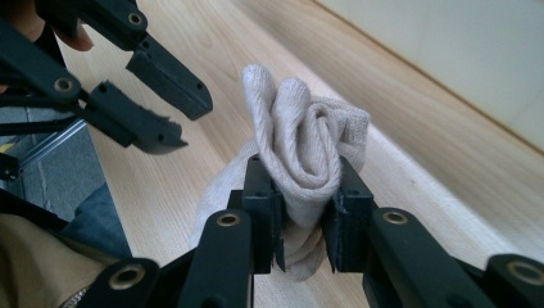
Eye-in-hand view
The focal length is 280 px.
[request] Work out how far the spot at [323, 181] is from the camera's viewpoint.
[reply] Its depth is about 7.8 cm.
[request] Work out how far the spot at [40, 240] is from the camera's viewpoint.
[reply] Its depth is about 23.7 cm.
[request] Work out how far the spot at [344, 213] is from the camera's viewpoint.
[reply] Its depth is about 7.2 cm.
[request] Work out how far the spot at [371, 17] is from the camera's viewpoint.
[reply] Its depth is about 17.0 cm.
